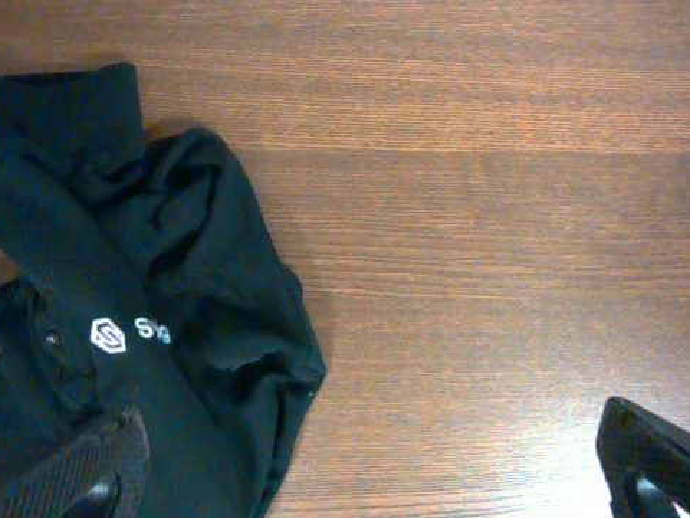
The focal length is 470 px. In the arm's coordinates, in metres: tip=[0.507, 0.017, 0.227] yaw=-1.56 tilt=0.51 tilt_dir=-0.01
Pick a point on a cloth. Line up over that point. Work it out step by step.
Cloth: pixel (150, 317)
Spot straight below the gripper: (370, 324)
Gap right in the picture ≈ -0.127 m
Gap up in the picture ≈ 0.007 m
Picture right, in the arm's axes = (cos(yaw), sin(yaw)) = (cos(-1.56), sin(-1.56)) = (0.011, -1.000)
Picture up, in the arm's axes = (-sin(yaw), cos(yaw)) = (1.000, 0.011)
Move = gap right × picture right + gap up × picture up = -0.127 × (0.011, -1.000) + 0.007 × (1.000, 0.011) = (0.006, 0.127) m
Target = tip + move = (0.507, 0.017) + (0.006, 0.127) = (0.513, 0.144) m
Distance to move = √(0.006² + 0.127²) = 0.127 m
Lined up already (within 0.02 m)? 0.127 ≥ 0.02, so no
